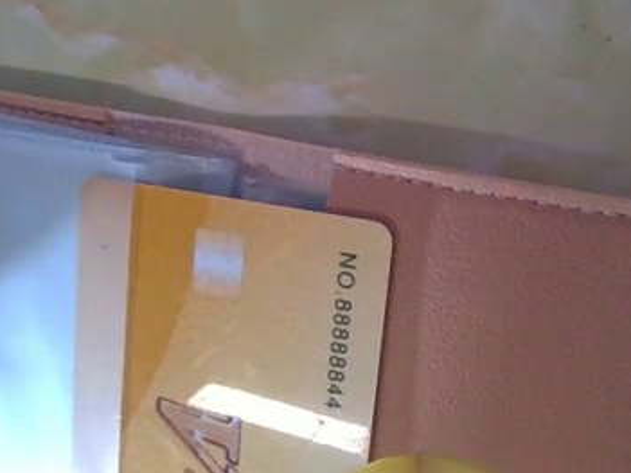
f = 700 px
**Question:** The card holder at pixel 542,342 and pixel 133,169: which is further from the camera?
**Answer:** Pixel 133,169 is more distant.

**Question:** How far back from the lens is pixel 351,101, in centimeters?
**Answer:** Estimated at 11.3 cm.

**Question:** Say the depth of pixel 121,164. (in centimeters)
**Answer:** 12.5 cm from the camera.

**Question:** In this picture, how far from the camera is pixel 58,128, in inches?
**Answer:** I'd say 5.2 in.

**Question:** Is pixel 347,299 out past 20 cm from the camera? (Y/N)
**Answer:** N

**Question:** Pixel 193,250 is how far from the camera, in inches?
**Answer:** It's about 4.8 in away.

